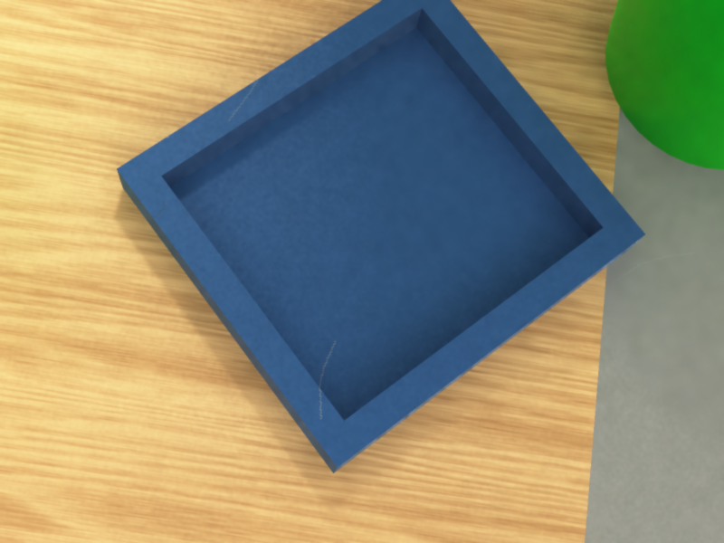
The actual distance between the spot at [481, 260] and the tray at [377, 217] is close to 2.9 centimeters.
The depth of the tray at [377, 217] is 28.8 centimeters.
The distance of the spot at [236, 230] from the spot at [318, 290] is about 2.6 centimeters.
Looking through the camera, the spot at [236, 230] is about 28.4 centimeters away.
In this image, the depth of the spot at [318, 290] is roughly 28.1 centimeters.
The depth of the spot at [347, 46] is 29.0 centimeters.
